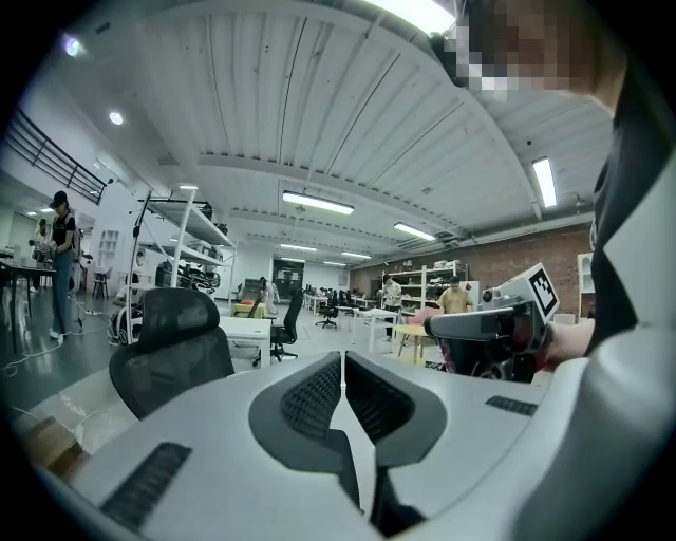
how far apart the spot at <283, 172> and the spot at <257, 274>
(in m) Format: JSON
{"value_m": 4.08}

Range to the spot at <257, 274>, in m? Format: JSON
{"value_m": 5.17}

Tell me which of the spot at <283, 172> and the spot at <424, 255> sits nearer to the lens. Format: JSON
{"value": "spot at <283, 172>"}

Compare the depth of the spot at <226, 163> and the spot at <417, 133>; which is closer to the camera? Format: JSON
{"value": "spot at <417, 133>"}

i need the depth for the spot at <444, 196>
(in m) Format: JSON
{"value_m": 2.36}

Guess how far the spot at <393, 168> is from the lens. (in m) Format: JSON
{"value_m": 1.96}

